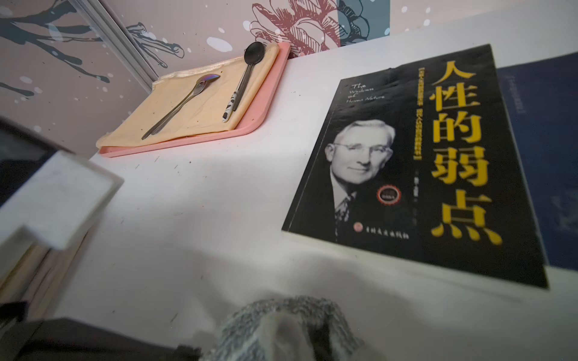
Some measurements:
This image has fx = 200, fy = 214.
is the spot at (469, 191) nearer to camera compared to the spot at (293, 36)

yes

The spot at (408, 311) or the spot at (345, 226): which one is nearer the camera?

the spot at (408, 311)

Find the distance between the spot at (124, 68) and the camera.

53.0 cm

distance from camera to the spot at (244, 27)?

38.8 cm

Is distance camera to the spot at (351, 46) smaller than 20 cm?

no

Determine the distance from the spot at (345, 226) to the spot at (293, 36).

35.8 cm

